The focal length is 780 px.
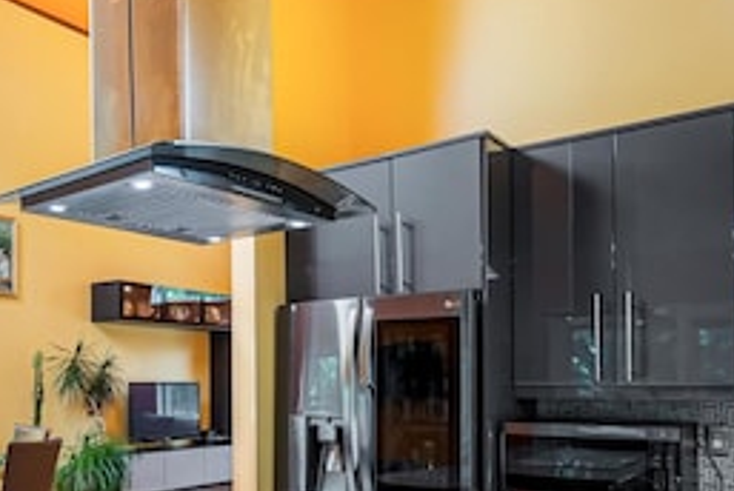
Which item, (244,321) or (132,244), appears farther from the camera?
(132,244)

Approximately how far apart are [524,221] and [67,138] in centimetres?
470

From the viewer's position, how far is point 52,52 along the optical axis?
6.70 meters

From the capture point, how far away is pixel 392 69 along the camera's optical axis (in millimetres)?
4178

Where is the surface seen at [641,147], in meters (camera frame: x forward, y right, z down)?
(3.28, 0.93, -0.33)

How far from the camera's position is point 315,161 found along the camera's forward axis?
12.9ft

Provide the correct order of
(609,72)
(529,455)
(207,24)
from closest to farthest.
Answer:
(207,24), (529,455), (609,72)

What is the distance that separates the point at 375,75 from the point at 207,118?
7.72 feet

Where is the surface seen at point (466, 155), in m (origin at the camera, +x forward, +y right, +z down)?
(3.29, 0.34, -0.33)

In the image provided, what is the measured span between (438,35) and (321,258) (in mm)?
1272

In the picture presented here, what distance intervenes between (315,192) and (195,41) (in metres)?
0.49

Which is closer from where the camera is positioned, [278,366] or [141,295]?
[278,366]

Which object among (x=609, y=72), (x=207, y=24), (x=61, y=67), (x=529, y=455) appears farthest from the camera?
(x=61, y=67)

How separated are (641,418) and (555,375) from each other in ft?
1.38

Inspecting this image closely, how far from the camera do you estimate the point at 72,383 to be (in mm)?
6270

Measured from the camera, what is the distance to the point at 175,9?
1983mm

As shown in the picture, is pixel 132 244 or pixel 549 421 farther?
pixel 132 244

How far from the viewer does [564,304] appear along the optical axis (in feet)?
11.0

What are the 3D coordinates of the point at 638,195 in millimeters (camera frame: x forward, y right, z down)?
(3257, 922, -155)

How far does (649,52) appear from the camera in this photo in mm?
3680

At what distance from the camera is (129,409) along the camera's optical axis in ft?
22.3

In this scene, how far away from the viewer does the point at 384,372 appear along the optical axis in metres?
3.25

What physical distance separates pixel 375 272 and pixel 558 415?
0.98 metres
